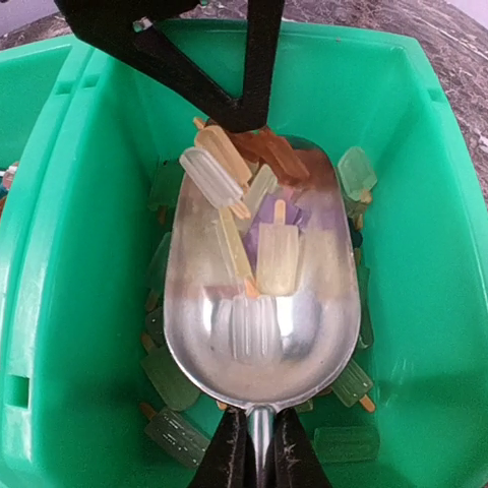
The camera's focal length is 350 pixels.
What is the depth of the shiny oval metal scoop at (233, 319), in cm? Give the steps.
Actual span ≈ 5.6 cm
Edge pixels: (165, 331), (357, 298)
Apparent span = √((357 − 165)² + (331 − 298)²) = 195 px
Distance from the camera = focal length × actual span / apparent span = 350 × 5.6 / 195 = 10.1 cm
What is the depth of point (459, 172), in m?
0.085
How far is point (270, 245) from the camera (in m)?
0.109
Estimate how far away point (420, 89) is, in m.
0.099
